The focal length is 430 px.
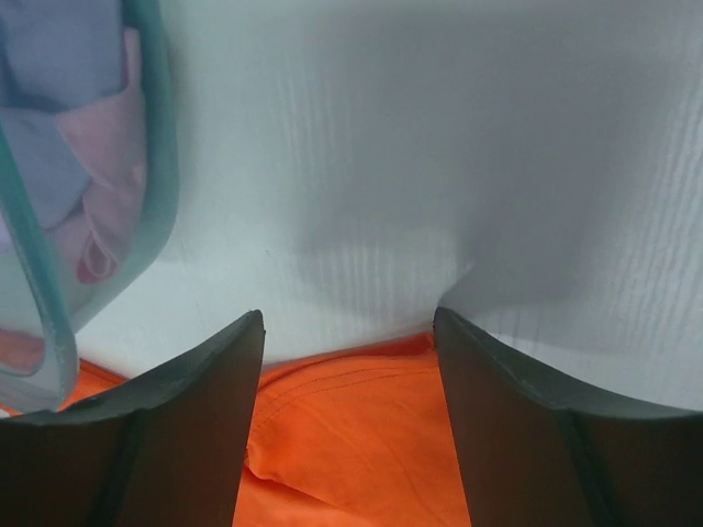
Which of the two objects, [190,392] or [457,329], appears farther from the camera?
[457,329]

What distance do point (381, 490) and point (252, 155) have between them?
0.576ft

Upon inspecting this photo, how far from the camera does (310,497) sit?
0.247 meters

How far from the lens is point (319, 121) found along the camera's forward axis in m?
0.139

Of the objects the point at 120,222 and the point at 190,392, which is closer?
the point at 190,392

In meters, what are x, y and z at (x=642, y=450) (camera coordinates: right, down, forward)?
(0.032, 0.021, 0.048)

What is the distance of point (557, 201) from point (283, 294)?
0.111m

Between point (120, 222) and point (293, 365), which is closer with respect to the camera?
point (120, 222)

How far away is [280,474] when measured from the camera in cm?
24.2

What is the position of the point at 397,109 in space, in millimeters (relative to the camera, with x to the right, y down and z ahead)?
(12, -47, 127)

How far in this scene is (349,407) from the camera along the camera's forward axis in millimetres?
198

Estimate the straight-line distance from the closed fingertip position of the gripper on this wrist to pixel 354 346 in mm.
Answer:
32

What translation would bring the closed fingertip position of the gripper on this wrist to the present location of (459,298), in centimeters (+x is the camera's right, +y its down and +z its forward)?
(3.7, -0.7, -0.4)

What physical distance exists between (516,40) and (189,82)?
112 mm

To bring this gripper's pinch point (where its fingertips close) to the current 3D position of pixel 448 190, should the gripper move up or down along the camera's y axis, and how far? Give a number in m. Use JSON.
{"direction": "up", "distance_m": 0.041}

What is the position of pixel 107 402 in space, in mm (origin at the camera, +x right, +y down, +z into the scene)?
(-43, 24, 74)

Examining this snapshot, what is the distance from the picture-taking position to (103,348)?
285 millimetres

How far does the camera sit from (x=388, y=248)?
149 mm

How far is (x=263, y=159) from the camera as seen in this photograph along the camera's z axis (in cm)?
15.4

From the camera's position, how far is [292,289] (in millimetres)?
178

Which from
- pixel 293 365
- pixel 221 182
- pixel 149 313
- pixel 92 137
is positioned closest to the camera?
pixel 92 137

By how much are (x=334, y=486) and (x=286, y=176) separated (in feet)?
0.571

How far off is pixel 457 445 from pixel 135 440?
0.090 meters

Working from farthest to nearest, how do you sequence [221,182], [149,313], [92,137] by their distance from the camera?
[149,313] > [221,182] > [92,137]

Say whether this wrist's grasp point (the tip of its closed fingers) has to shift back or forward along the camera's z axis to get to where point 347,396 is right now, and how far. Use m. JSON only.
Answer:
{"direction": "forward", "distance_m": 0.045}

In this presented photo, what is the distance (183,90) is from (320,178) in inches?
2.46

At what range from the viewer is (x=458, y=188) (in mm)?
128
